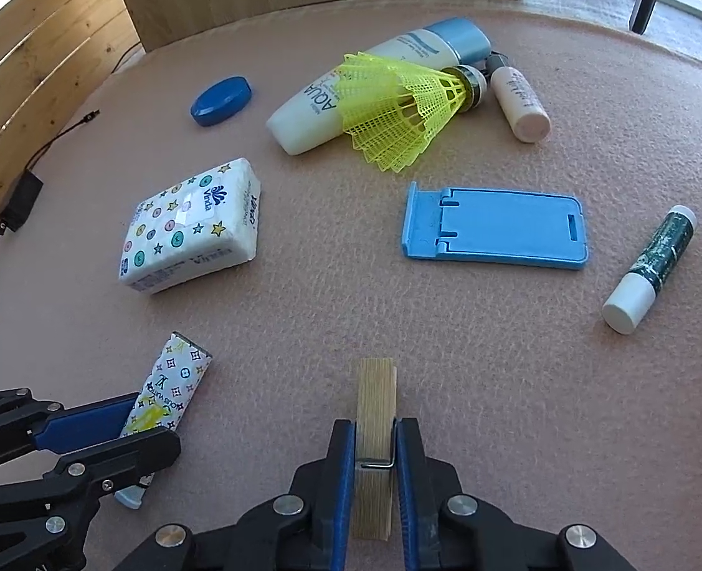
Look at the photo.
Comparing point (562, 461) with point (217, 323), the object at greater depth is point (217, 323).
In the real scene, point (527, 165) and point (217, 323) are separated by 0.16 meters, point to point.
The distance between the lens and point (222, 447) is 0.14 meters.
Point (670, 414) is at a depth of 0.09 meters.
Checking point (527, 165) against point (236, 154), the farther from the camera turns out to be point (236, 154).
